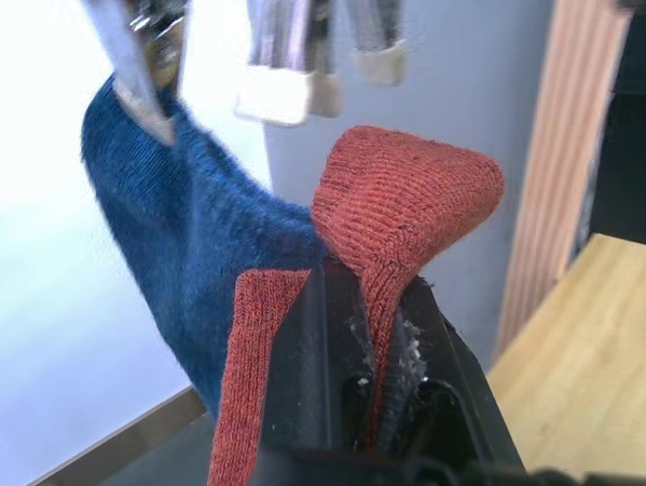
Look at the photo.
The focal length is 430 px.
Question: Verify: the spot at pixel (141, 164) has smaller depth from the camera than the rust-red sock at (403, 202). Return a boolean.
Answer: false

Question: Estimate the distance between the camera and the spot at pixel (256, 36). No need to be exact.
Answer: 126 mm

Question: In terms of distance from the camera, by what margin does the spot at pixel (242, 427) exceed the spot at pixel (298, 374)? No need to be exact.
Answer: 26 mm

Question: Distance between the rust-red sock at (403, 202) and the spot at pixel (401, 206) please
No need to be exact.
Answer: 1 mm

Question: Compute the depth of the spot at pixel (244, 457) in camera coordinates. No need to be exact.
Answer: 86 mm

